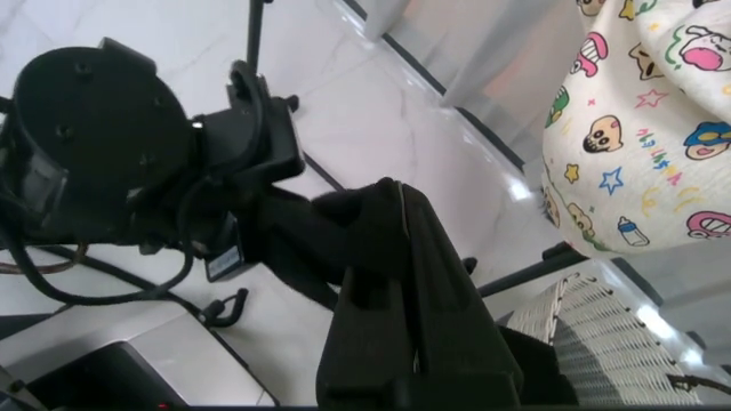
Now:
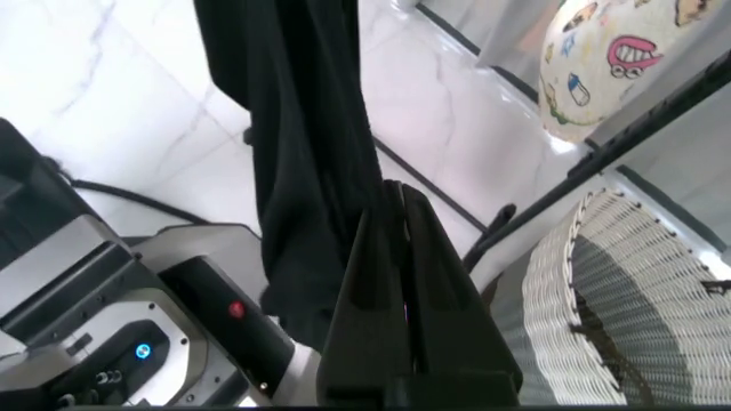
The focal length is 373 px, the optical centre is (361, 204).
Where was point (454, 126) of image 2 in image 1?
[416, 168]
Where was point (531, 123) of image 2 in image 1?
[492, 169]
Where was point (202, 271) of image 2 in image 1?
[118, 359]
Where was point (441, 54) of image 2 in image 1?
[406, 89]
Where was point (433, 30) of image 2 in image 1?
[398, 62]
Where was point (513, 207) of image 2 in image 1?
[474, 260]
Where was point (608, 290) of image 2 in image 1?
[569, 365]
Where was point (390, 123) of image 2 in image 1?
[350, 162]
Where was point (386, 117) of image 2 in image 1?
[346, 154]
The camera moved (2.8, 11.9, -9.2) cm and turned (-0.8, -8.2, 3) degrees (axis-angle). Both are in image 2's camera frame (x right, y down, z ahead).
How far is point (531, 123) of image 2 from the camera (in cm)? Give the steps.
In image 1: (492, 169)
Lens distortion: small
Corrected for the turn = (492, 169) rotated by (0.8, 8.2, -3) degrees = (553, 153)
Shift in y = 153 - 123 = 30 px
Pixels from centre = 153 - 204 = -51 px
Depth = (focal length * move down - pixels from centre * move ahead) / shift = (373 * 11.9 - (-51) * (-9.2)) / 30 = (4438.7 - 469.2) / 30 = 3969.5 / 30 = 132.3 cm
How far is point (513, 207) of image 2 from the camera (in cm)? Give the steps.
In image 1: (474, 260)
Lens distortion: small
Corrected for the turn = (474, 260) rotated by (0.8, 8.2, -3) degrees = (538, 250)
Shift in y = 250 - 207 = 43 px
Pixels from centre = 250 - 204 = 46 px
Depth = (focal length * move down - pixels from centre * move ahead) / shift = (373 * 11.9 - 46 * (-9.2)) / 43 = (4438.7 - (-423.2)) / 43 = 4861.9 / 43 = 113.1 cm
